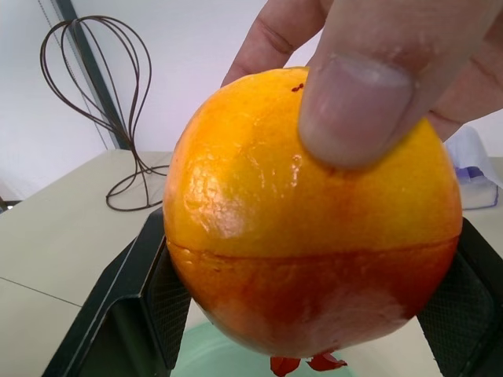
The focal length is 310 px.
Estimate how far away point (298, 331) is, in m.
0.06
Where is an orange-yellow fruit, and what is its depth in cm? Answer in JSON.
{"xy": [310, 212], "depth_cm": 5.4}
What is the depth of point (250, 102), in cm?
6.2
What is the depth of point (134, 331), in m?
0.06
